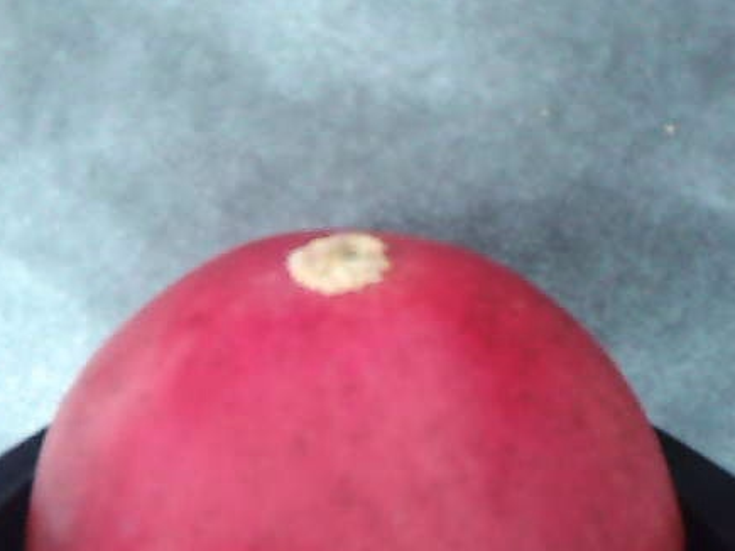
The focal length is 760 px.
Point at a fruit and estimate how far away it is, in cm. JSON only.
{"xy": [353, 458], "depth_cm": 6.8}
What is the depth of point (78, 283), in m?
0.141
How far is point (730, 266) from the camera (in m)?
0.116
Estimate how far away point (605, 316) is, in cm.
12.2
